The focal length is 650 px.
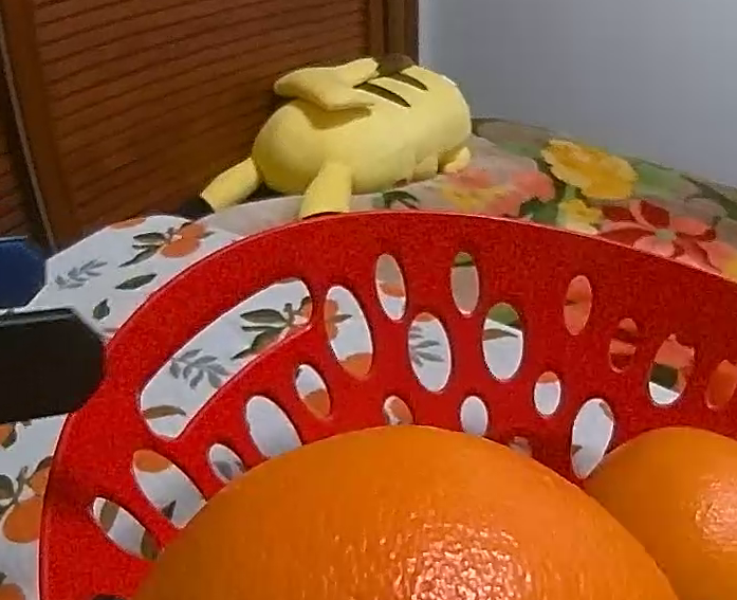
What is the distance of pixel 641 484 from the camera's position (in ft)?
0.493

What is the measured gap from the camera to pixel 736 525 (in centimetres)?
13.2

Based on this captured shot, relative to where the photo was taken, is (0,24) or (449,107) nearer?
(0,24)

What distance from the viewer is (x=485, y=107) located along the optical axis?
2203 mm

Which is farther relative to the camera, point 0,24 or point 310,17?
point 310,17

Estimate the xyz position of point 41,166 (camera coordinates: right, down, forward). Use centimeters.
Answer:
(-40.7, -18.1, 73.8)

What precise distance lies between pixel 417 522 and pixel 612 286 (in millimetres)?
168

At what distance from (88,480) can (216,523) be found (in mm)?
58

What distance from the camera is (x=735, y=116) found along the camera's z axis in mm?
1694

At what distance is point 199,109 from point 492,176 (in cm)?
51.5

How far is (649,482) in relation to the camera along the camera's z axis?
5.88 inches

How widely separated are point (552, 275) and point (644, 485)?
9.4 centimetres

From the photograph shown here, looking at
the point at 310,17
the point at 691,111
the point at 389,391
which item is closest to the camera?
the point at 389,391

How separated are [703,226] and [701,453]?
1032 mm

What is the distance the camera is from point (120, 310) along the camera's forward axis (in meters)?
0.361

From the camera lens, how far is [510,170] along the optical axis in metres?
1.157

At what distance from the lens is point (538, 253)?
225 millimetres

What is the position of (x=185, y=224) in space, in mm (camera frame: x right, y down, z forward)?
(-127, -55, 442)

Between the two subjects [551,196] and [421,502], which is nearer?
[421,502]

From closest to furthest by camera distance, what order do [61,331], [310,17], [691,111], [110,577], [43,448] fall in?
[61,331], [110,577], [43,448], [310,17], [691,111]

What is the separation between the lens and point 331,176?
900mm

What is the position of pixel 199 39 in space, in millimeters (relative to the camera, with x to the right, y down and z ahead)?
(-246, -387, 882)

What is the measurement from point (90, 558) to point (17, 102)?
0.736 m
